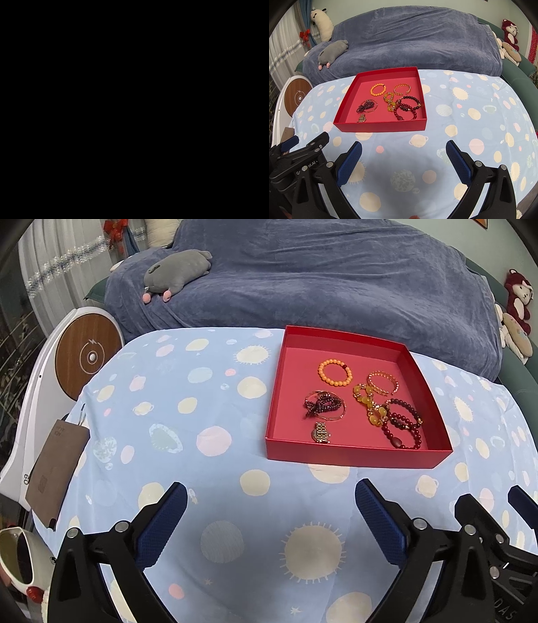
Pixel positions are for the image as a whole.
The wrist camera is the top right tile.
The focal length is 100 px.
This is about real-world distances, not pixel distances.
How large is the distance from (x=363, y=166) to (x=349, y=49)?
1402mm

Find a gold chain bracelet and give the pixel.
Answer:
(402,89)

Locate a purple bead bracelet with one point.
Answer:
(367,105)

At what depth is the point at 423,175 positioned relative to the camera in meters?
0.187

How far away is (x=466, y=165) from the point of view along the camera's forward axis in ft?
0.198

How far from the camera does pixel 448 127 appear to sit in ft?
0.828

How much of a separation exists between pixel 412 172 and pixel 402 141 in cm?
7.7

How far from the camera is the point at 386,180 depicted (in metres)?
0.187

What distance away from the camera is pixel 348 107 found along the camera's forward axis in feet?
1.033

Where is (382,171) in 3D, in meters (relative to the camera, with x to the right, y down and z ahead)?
(-0.047, 0.126, 0.200)

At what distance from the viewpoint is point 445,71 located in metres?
0.422

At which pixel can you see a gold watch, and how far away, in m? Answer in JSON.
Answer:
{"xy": [361, 118], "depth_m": 0.283}

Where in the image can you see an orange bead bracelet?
[378, 90]

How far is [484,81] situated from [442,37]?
814mm

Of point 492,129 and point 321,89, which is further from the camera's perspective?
point 321,89

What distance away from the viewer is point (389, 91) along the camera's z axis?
1.169 ft

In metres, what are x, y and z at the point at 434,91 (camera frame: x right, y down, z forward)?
(0.105, -0.075, 0.342)

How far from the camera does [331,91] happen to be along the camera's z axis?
16.39 inches

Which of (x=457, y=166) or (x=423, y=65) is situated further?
(x=423, y=65)

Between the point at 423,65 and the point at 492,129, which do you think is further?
the point at 423,65

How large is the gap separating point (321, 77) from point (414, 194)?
4.134ft

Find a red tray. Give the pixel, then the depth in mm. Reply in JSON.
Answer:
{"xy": [380, 126], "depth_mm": 237}
